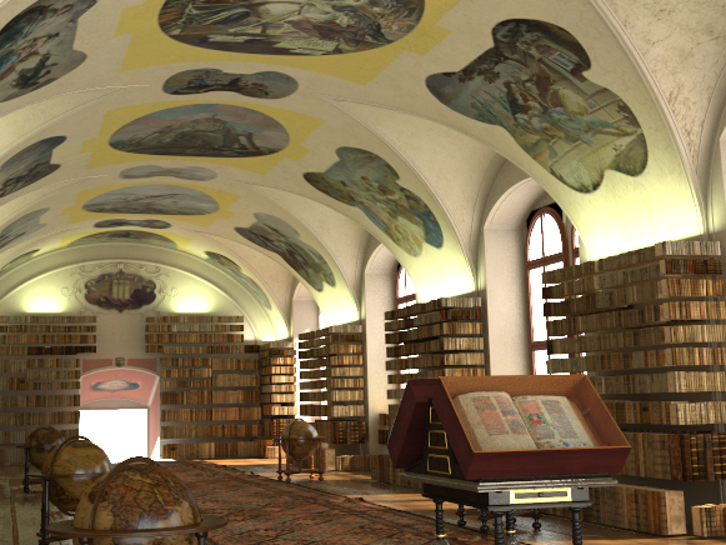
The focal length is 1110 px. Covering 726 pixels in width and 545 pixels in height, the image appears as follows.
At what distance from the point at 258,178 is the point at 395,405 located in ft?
21.1

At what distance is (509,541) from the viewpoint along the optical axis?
9.51 m

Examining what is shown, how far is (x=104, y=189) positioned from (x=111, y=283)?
10149 millimetres

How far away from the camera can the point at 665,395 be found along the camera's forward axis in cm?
1660

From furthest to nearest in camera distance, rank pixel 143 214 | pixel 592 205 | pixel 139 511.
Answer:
pixel 143 214 > pixel 592 205 > pixel 139 511

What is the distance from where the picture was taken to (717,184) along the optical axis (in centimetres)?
1553

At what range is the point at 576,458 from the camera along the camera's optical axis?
8241 millimetres

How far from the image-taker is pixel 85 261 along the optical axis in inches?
1486

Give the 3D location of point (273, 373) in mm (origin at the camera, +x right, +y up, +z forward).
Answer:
(-3019, -3349, 37133)

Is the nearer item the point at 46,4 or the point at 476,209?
the point at 46,4

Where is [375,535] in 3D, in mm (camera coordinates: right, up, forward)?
(156, -3510, 15065)

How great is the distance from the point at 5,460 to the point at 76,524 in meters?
29.3

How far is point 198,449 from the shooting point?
3701cm

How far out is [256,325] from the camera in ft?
129

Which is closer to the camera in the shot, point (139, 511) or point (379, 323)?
point (139, 511)

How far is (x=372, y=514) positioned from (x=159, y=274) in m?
22.2

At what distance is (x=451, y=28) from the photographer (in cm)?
1604

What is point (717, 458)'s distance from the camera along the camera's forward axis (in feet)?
48.5

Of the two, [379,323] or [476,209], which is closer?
[476,209]

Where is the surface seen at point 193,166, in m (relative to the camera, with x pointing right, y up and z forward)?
(-4.12, 2.55, 26.55)

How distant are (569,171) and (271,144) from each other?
7.87 metres

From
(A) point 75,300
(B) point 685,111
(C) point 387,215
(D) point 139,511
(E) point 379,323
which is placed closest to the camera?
(D) point 139,511

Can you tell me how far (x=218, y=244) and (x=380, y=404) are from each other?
8.99m
